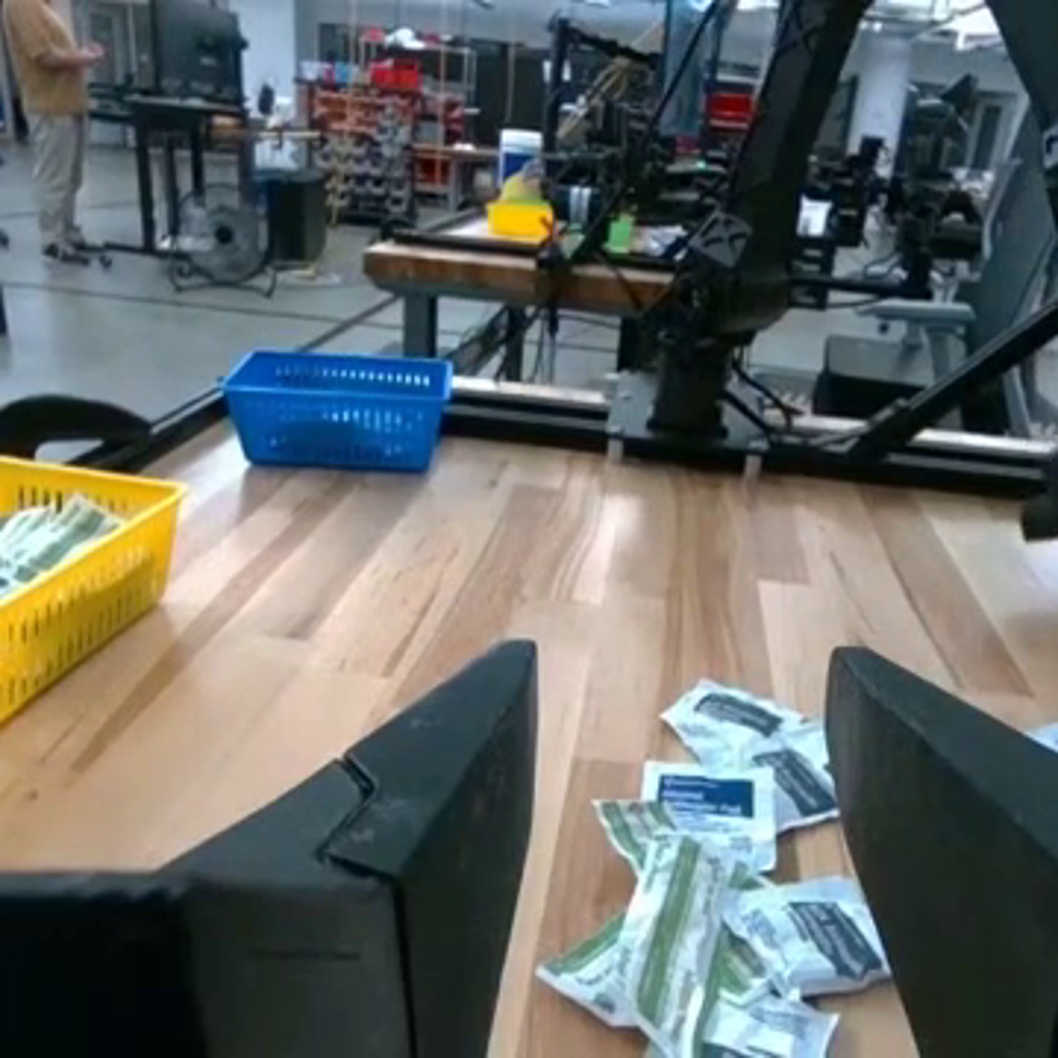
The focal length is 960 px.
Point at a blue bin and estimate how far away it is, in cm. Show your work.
Location: (327, 409)
Endpoints: (229, 406), (438, 416)
Span in the image = √((438 − 229)² + (416 − 406)²) = 209 px
Actual span ≈ 14.0 cm
Depth = focal length × actual span / span in the image = 960 × 14.0 / 209 = 64.3 cm
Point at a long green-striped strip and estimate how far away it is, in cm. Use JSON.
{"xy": [674, 909], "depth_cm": 31.3}
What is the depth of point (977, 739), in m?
0.08
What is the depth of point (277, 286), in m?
4.15
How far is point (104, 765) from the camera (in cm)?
36.3
